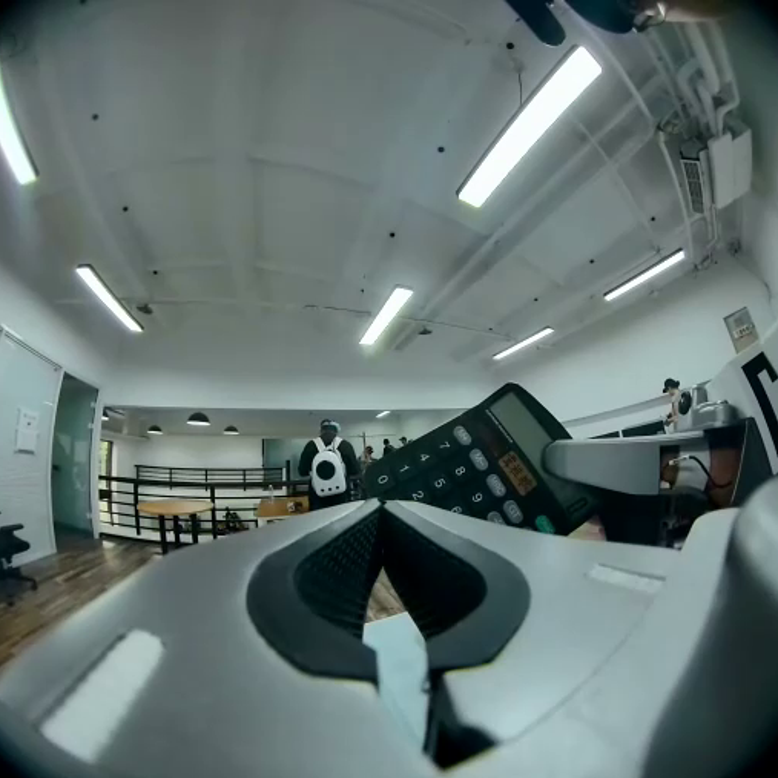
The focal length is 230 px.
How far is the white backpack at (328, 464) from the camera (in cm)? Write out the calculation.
Physical span ≈ 47.6 cm
Edges: (328, 445), (328, 496)
Span in pixels = 496 − 445 = 51 px
Distance = focal length × physical span / span in pixels = 230 × 47.6 / 51 = 214.7 cm
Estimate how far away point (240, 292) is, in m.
2.90
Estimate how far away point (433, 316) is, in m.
3.72
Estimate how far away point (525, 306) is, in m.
3.45
